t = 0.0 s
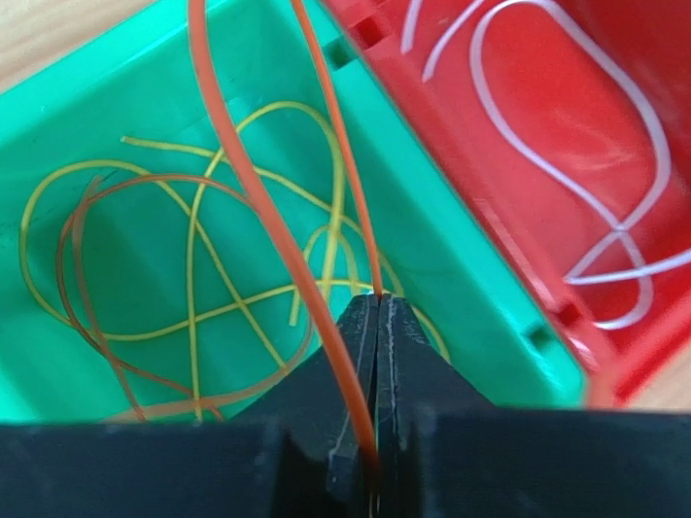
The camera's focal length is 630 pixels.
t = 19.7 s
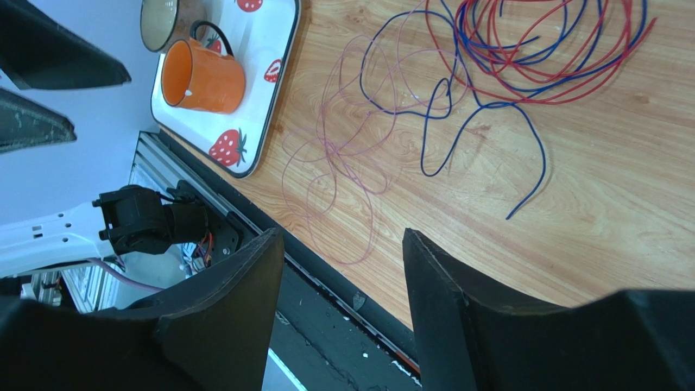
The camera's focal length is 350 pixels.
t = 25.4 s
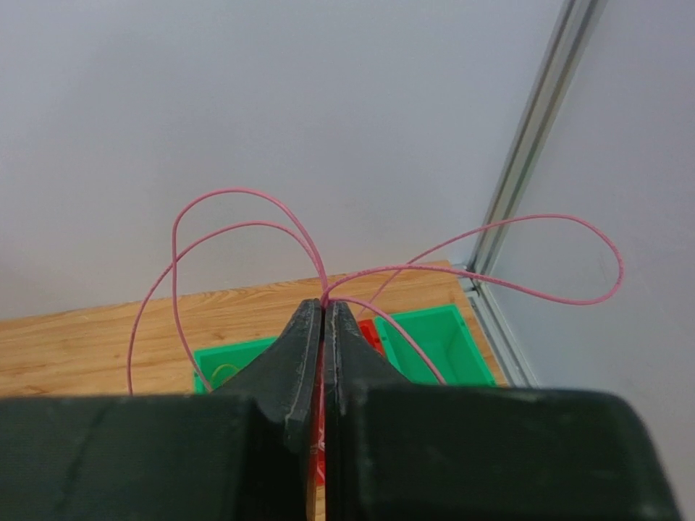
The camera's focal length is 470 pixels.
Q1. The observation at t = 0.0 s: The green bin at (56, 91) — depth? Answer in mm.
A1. 147

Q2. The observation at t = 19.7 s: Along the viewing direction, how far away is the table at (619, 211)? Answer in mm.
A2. 249

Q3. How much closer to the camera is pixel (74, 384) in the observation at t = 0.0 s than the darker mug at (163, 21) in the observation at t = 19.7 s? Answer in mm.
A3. 370

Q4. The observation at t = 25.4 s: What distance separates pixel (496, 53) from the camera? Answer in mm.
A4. 547

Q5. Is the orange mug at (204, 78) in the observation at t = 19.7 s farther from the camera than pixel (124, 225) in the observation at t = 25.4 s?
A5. no

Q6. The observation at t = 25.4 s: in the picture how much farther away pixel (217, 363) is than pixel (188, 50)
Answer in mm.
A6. 138

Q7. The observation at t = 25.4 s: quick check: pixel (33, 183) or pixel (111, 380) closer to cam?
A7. pixel (33, 183)

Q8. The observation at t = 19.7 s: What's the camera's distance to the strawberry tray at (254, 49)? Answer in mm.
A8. 499

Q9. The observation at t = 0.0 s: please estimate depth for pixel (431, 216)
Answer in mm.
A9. 157

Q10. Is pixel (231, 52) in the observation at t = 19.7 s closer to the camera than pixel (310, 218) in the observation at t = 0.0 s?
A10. no

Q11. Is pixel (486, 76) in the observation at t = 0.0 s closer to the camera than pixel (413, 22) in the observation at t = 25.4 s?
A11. yes

